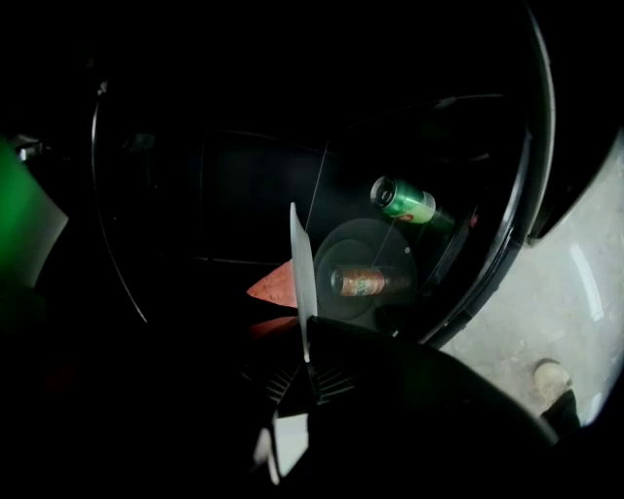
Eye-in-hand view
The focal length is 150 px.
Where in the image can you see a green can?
<405, 203>

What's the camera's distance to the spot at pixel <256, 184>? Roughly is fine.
About 0.25 metres.

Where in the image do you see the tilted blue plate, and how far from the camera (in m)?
No tilted blue plate visible.

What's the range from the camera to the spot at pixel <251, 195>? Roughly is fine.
About 0.26 metres.

